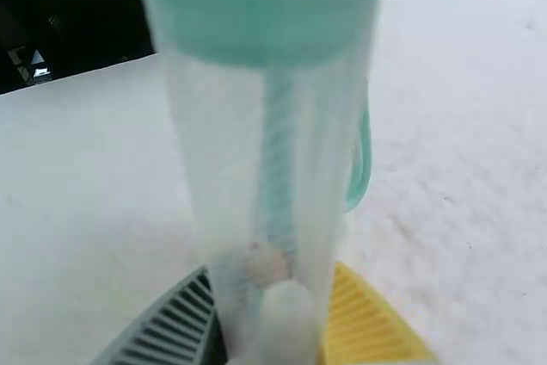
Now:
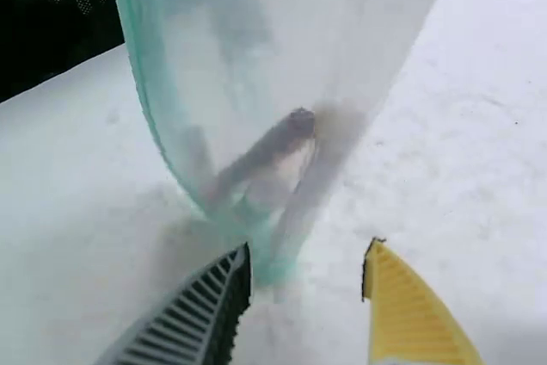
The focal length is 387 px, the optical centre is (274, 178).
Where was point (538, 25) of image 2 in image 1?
out of view
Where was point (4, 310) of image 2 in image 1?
[31, 287]
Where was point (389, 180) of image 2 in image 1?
[457, 243]
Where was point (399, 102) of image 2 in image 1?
[477, 163]
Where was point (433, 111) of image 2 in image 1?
[514, 180]
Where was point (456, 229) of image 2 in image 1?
[528, 315]
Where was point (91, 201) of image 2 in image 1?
[141, 196]
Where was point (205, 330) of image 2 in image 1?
on the gripper
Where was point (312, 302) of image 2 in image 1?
hidden
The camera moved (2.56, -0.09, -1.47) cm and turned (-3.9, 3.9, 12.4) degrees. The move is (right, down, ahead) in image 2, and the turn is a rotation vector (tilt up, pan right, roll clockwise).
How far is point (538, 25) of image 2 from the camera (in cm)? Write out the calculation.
Same point in image 1: out of view, so can't triangulate
Depth ~ 37.0 cm
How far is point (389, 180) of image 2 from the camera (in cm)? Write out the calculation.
Same point in image 1: (457, 243)
Lens distortion: small
With the camera's turn undone = (457, 243) rotated by (3.9, -3.9, -12.4) degrees = (431, 178)
Disparity in x = 431 - 389 = 42 px
Pixels from centre = 431 - 274 = 157 px
Depth = (focal length * move right - pixels from centre * move ahead) / disparity = (387 * 2.56 - 157 * (-1.47)) / 42 = (990.72 - (-230.79)) / 42 = 1221.51 / 42 = 29.1 cm
